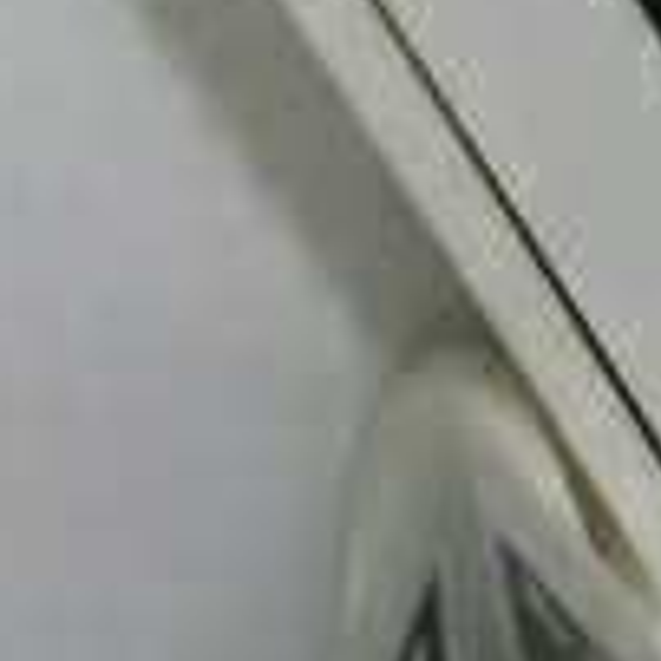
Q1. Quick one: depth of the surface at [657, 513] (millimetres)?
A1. 129 mm

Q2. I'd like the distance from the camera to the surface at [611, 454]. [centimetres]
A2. 12.9 cm

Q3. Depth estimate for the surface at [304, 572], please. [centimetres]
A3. 15.8 cm

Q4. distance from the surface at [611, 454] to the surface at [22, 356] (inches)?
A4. 3.3 in

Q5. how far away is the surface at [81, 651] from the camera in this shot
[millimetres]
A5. 160 mm

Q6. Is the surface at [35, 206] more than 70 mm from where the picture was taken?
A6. Yes

